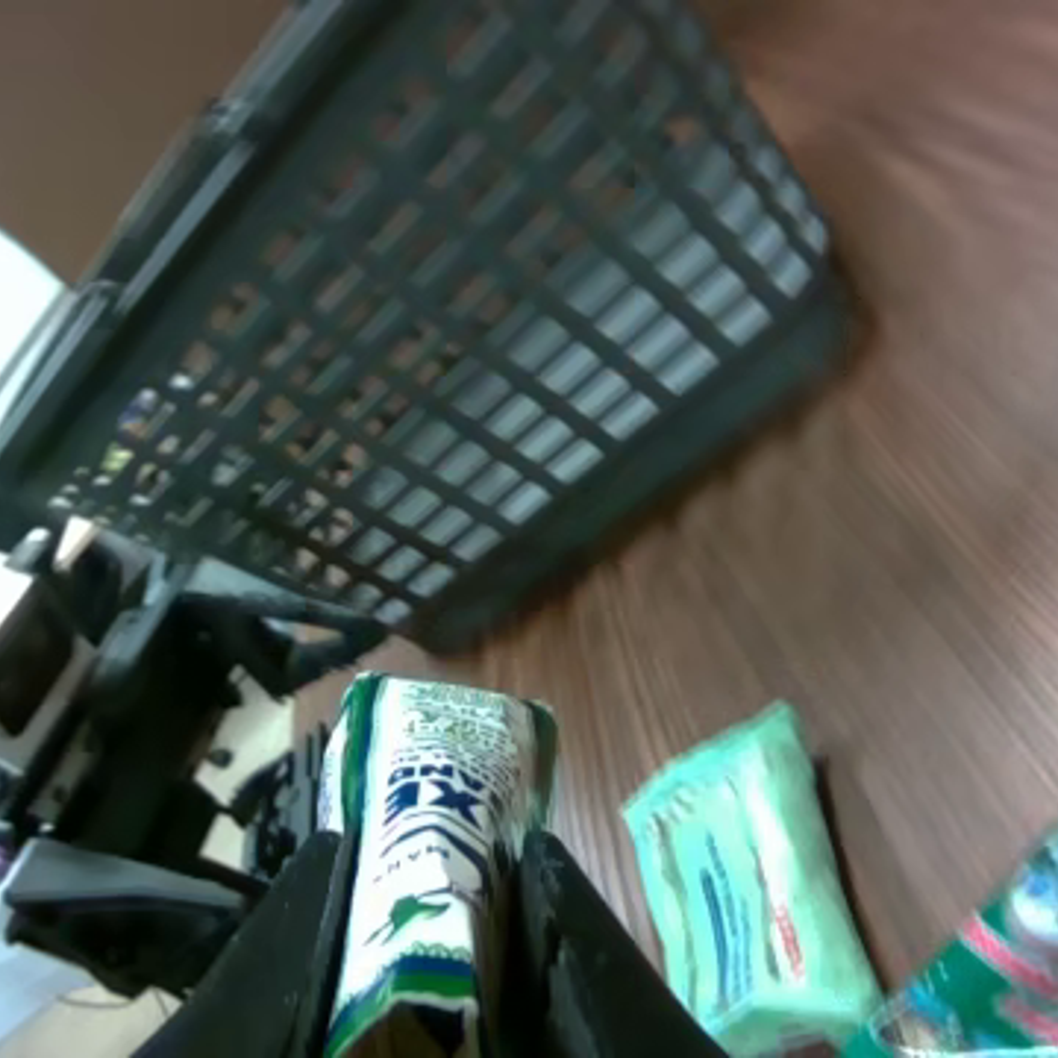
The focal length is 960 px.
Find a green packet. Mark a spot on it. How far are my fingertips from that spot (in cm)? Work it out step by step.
Where the fingertips would meet: at (436, 876), depth ≈ 9.5 cm
Green packet: at (762, 953), depth ≈ 28.7 cm
Ahead = object depth − fingertip depth = 28.7 − 9.5 = 19.2 cm
Right of the fingertips ≈ 9.9 cm
Down from the fingertips ≈ 9.5 cm
Distance = √(ahead² + right² + down²) = √(19.2² + 9.9² + 9.5²) = 23.6 cm
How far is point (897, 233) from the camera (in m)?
0.476
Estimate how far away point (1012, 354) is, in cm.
38.4
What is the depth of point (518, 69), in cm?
35.1
